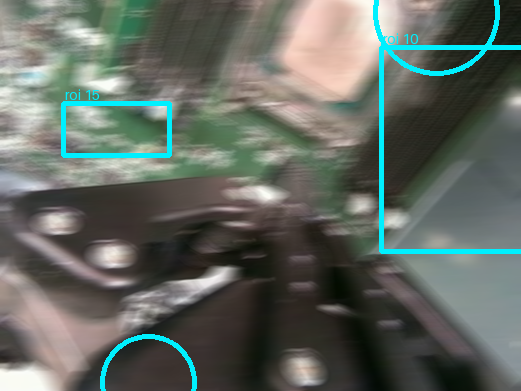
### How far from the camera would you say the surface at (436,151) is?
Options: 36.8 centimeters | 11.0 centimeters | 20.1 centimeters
20.1 centimeters

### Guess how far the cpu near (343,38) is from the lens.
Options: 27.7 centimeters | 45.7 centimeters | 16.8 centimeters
16.8 centimeters

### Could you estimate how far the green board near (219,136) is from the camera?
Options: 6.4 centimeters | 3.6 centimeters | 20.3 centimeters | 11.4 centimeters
20.3 centimeters

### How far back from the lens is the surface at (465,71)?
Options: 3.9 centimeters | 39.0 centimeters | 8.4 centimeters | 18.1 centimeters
18.1 centimeters

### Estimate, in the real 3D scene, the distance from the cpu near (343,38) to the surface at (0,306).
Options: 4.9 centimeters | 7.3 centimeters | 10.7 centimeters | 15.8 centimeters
15.8 centimeters

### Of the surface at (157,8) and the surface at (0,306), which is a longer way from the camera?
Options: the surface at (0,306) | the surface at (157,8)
the surface at (157,8)

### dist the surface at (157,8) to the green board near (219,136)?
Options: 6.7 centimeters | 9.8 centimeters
6.7 centimeters

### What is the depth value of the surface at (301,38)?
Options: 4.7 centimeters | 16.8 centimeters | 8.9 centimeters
16.8 centimeters

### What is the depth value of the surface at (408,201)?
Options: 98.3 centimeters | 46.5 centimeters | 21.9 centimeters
21.9 centimeters

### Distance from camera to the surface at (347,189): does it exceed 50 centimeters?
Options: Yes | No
No

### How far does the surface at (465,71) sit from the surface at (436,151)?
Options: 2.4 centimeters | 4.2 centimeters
4.2 centimeters

